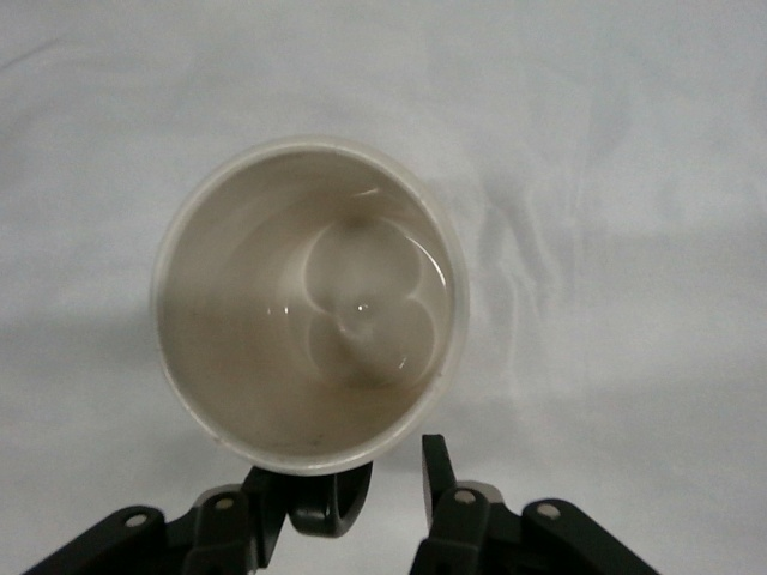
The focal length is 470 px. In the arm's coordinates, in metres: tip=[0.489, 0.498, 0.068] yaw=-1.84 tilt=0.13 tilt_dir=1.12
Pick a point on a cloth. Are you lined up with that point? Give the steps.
Cloth: pixel (587, 137)
Spot straight below the gripper: (355, 458)
Gap right in the picture ≈ 0.092 m
Gap up in the picture ≈ 0.120 m
Picture right, in the arm's axes = (cos(yaw), sin(yaw)) = (cos(-1.84), sin(-1.84)) = (-0.266, -0.964)
Picture up, in the arm's axes = (-sin(yaw), cos(yaw)) = (0.964, -0.266)
Move = gap right · picture right + gap up · picture up = 0.092 · (-0.266, -0.964) + 0.120 · (0.964, -0.266) = (0.091, -0.121) m
Goal = tip + move = (0.489, 0.498) + (0.091, -0.121) = (0.580, 0.377) m
Distance to move = √(0.091² + (-0.121)²) = 0.151 m
Lined up (within 0.02 m)? 0.151 ≥ 0.02, so no
